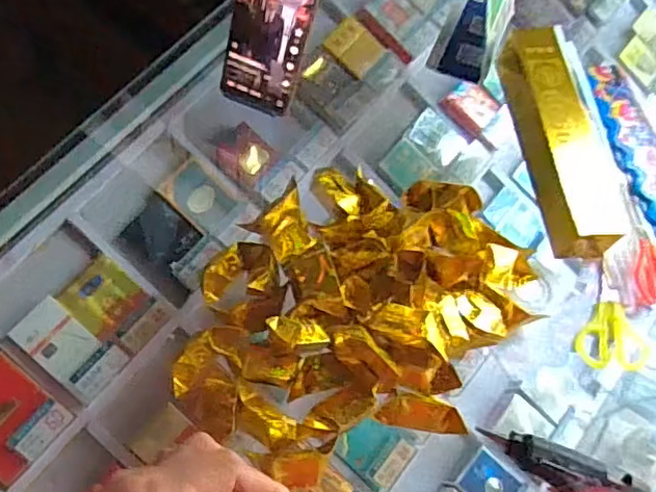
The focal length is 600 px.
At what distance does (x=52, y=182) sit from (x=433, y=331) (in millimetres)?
367

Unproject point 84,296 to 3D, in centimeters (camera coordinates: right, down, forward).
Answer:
(-22.7, 4.7, 53.3)

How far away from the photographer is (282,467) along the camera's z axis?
43.1 centimetres

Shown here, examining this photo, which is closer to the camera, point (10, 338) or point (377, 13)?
point (10, 338)

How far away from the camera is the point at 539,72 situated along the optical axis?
622 mm

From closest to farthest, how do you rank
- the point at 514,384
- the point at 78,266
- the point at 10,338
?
the point at 10,338, the point at 78,266, the point at 514,384

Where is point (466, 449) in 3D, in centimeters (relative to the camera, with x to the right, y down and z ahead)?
(14.3, 21.6, 64.8)

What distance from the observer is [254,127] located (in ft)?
2.097

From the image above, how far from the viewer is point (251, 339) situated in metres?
0.491

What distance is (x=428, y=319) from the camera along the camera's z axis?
0.482 m

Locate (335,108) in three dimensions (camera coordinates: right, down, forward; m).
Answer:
(0.003, -0.144, 0.679)

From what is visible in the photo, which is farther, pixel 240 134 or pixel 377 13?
pixel 377 13

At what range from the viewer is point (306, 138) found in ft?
2.149

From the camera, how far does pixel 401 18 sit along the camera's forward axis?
741 mm

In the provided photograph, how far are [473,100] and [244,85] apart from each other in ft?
1.013

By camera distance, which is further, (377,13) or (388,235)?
(377,13)

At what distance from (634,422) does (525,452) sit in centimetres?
30.5

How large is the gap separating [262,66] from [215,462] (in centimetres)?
42.2

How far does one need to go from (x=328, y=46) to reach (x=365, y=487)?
46.9cm

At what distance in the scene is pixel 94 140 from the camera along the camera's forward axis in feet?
1.876

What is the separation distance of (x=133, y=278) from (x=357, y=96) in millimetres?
316

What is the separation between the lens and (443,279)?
51.4 centimetres

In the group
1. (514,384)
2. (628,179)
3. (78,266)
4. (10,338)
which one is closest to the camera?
(10,338)
